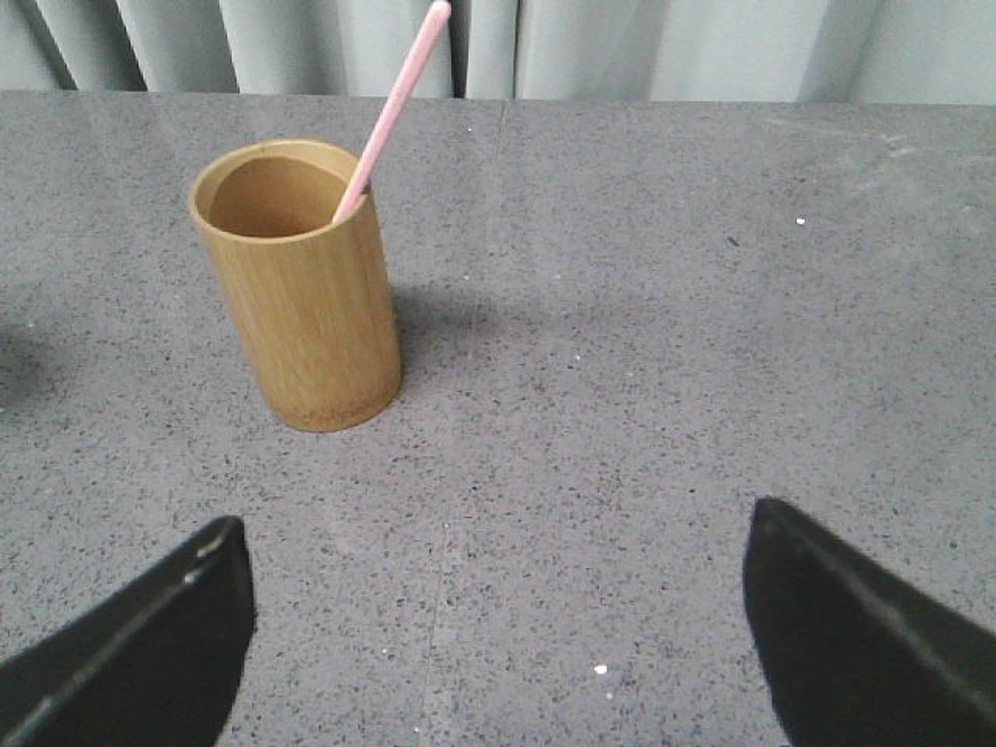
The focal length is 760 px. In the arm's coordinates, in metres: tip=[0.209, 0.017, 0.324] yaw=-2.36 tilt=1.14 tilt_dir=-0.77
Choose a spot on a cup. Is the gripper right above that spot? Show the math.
Cup: pixel (302, 279)
Going straight down, the gripper lands: below the picture
Gap right in the picture ≈ -0.091 m
Gap up in the picture ≈ 0.195 m
Picture right, in the arm's axes = (cos(yaw), sin(yaw)) = (cos(-2.36), sin(-2.36)) = (-0.710, -0.704)
Picture up, in the arm's axes = (-sin(yaw), cos(yaw)) = (0.704, -0.710)
Move = gap right × picture right + gap up × picture up = -0.091 × (-0.710, -0.704) + 0.195 × (0.704, -0.710) = (0.202, -0.074) m
Target = tip + move = (0.209, 0.017) + (0.202, -0.074) = (0.411, -0.057) m
Distance to move = √(0.202² + (-0.074)²) = 0.215 m
Lined up (within 0.02 m)? 0.215 ≥ 0.02, so no
